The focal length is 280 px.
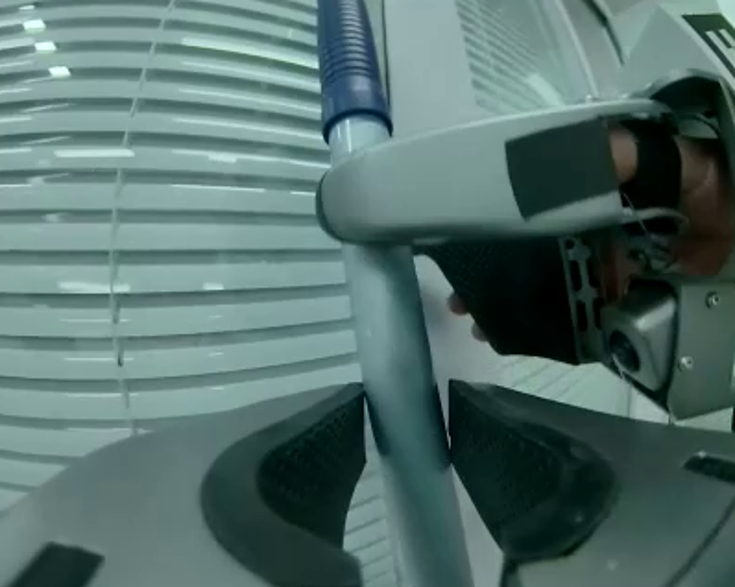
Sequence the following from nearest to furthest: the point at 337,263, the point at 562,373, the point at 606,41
1. the point at 337,263
2. the point at 562,373
3. the point at 606,41

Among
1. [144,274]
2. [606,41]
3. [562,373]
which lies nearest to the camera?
[144,274]

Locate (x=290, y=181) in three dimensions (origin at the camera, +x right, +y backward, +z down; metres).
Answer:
(-0.051, -0.170, -0.071)

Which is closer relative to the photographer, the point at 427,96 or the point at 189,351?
the point at 189,351

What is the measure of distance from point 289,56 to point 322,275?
0.553ft

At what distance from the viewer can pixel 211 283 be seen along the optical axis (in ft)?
0.50

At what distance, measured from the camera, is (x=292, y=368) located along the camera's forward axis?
0.565ft

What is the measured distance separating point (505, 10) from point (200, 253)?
582 mm

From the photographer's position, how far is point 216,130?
0.15 meters

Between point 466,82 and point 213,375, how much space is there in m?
0.34

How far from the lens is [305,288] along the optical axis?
0.581 ft

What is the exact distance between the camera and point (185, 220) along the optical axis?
144 millimetres

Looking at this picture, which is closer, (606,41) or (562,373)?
(562,373)

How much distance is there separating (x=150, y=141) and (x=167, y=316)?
0.10m

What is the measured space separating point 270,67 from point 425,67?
146mm

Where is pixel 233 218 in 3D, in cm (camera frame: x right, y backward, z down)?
(-8.0, -15.6, -4.2)

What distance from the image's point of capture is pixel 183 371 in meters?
0.15

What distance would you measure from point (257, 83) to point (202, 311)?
15.3cm

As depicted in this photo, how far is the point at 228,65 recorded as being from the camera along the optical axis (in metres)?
0.14

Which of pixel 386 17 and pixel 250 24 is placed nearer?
pixel 250 24

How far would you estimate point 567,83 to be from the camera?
0.37m

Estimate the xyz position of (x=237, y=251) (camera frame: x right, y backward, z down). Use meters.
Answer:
(-0.077, -0.158, -0.023)

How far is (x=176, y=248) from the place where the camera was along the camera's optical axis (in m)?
0.14
